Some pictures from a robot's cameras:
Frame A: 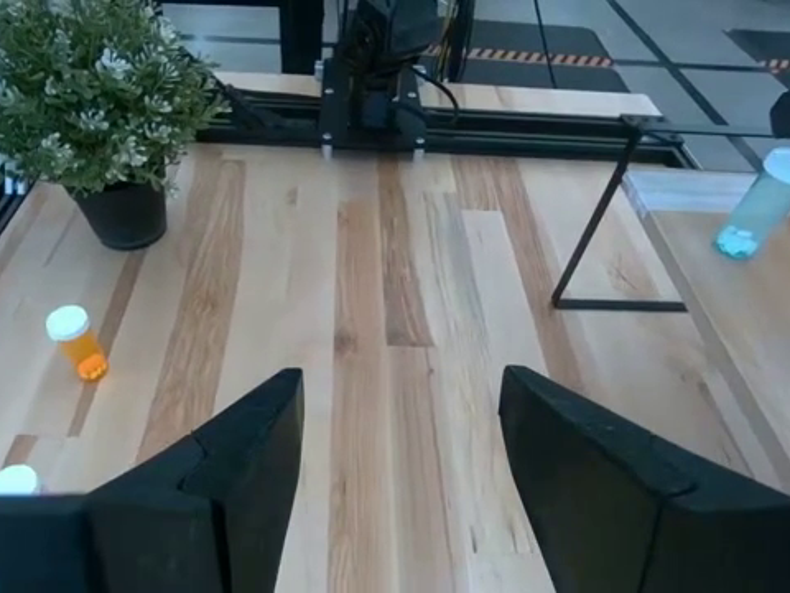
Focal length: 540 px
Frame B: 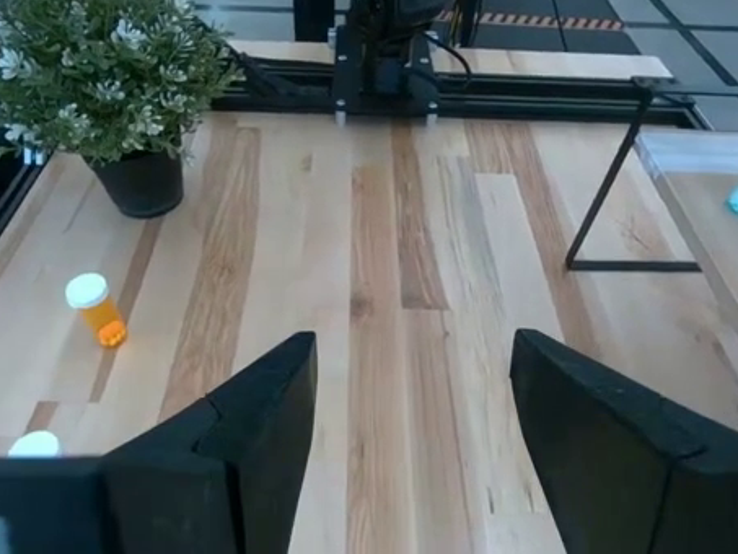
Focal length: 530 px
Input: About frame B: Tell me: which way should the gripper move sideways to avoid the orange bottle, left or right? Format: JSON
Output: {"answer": "right"}
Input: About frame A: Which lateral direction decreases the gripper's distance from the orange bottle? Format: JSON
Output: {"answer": "left"}
